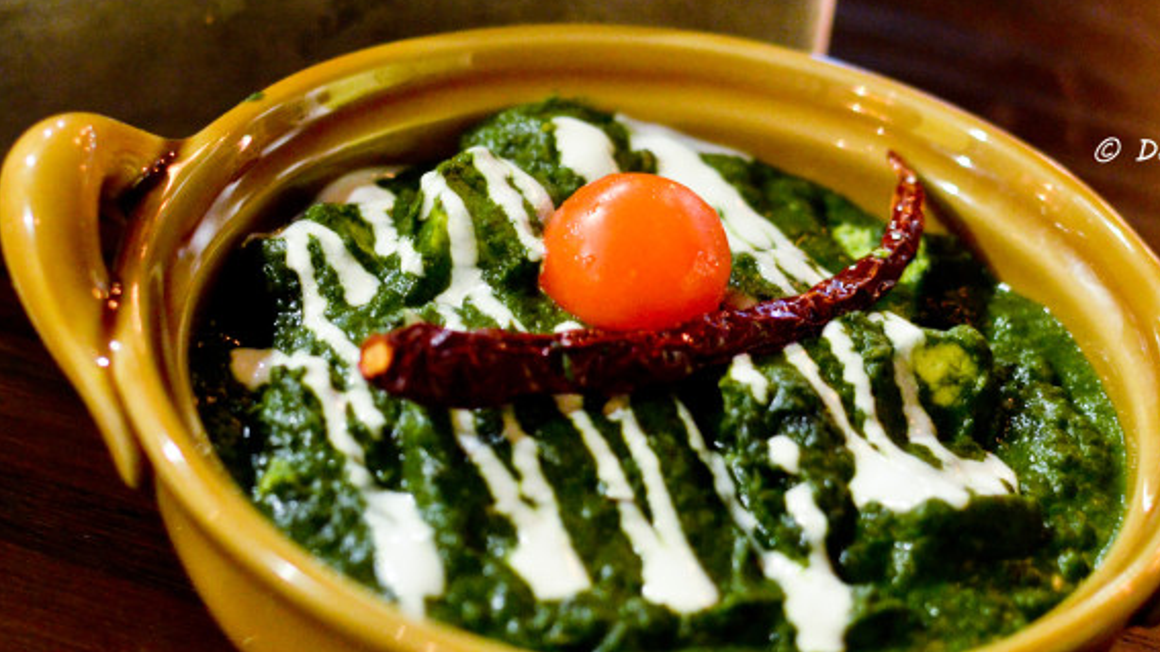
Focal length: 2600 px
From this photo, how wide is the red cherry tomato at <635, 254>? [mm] Maybe 26 millimeters.
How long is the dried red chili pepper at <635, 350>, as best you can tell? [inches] I'd guess 3.0 inches.
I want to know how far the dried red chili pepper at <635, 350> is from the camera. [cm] I'd estimate 35.9 centimeters.
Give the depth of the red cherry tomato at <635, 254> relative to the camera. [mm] I'd say 368 millimeters.
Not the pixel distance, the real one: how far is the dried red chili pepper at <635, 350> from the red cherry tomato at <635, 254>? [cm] Approximately 1.6 centimeters.
